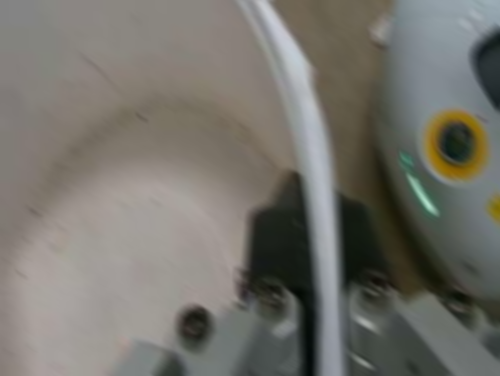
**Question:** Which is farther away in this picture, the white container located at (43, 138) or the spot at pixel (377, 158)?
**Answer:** The spot at pixel (377, 158).

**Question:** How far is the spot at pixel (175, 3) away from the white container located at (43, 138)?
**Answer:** 107 millimeters.

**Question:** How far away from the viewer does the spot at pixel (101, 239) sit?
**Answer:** 231 millimeters.

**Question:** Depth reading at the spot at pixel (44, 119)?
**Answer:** 229 millimeters.

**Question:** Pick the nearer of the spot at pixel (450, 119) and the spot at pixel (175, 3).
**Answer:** The spot at pixel (175, 3).

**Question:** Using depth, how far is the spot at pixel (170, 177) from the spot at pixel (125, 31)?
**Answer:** 62 millimeters.

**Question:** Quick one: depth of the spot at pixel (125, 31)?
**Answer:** 204 millimeters.

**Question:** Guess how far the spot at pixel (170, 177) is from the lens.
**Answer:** 224 millimeters.

